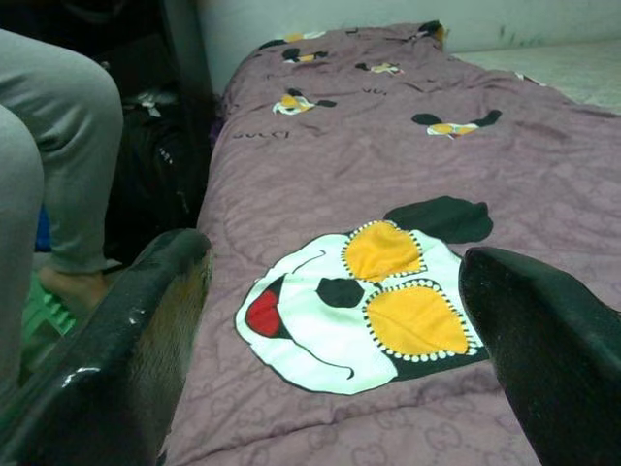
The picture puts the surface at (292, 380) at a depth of 243 millimeters.
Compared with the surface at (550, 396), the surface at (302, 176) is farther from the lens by 454 millimeters.
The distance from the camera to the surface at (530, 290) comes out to 73 millimeters.
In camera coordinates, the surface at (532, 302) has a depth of 72 millimeters.
